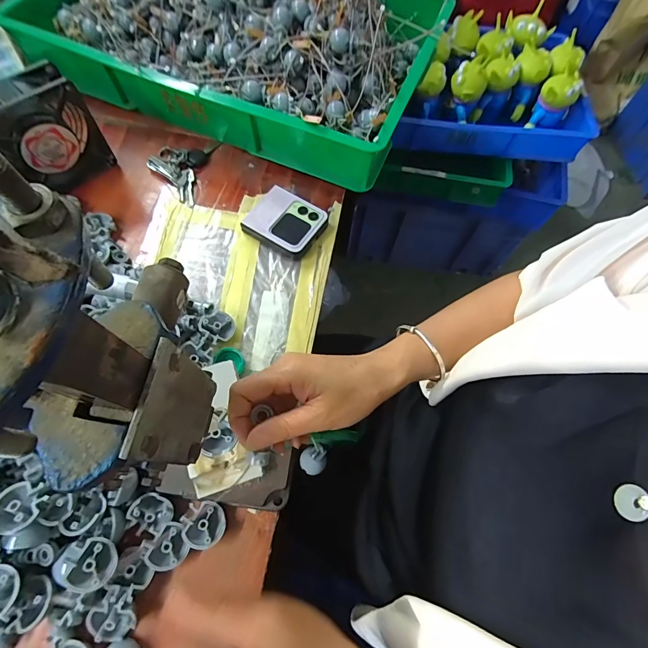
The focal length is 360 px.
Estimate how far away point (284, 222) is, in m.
0.443
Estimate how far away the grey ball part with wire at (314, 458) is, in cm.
32.5
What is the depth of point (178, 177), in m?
0.474
